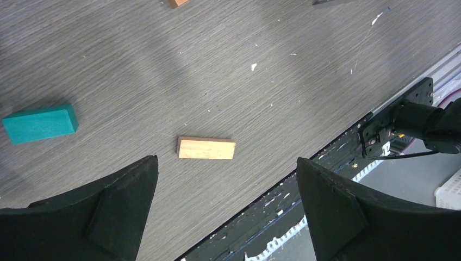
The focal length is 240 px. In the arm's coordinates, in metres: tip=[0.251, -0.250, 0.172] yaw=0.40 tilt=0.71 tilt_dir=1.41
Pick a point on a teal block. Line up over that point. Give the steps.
Teal block: at (39, 124)
Spot straight below the gripper: (174, 114)
Gap right in the image ≈ -0.129 m
Gap up in the image ≈ 0.006 m (measured in the arm's xy plane; from this camera angle, the point appears below the landing spot)
Image right, in the arm's axes = (cos(yaw), sin(yaw)) = (cos(0.40), sin(0.40)) = (0.921, 0.389)
Image up, in the arm's axes = (-sin(yaw), cos(yaw)) = (-0.389, 0.921)
Move = gap right · image right + gap up · image up = -0.129 · (0.921, 0.389) + 0.006 · (-0.389, 0.921) = (-0.121, -0.045) m
Goal = tip + move = (0.251, -0.250) + (-0.121, -0.045) = (0.130, -0.295) m
Distance to move = √((-0.121)² + (-0.045)²) = 0.129 m
Lined up before the move (within 0.02 m)? 0.129 ≥ 0.02, so no
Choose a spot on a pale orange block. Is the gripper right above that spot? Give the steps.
Pale orange block: at (195, 148)
Spot straight below the gripper: (174, 114)
Gap right in the image ≈ 0.021 m
Gap up in the image ≈ -0.043 m
Image right, in the arm's axes = (cos(yaw), sin(yaw)) = (cos(0.40), sin(0.40)) = (0.921, 0.389)
Image up, in the arm's axes = (-sin(yaw), cos(yaw)) = (-0.389, 0.921)
Move = gap right · image right + gap up · image up = 0.021 · (0.921, 0.389) + (-0.043) · (-0.389, 0.921) = (0.036, -0.031) m
Goal = tip + move = (0.251, -0.250) + (0.036, -0.031) = (0.287, -0.281) m
Distance to move = √(0.036² + (-0.031)²) = 0.048 m
Lined up (within 0.02 m)? 0.048 ≥ 0.02, so no
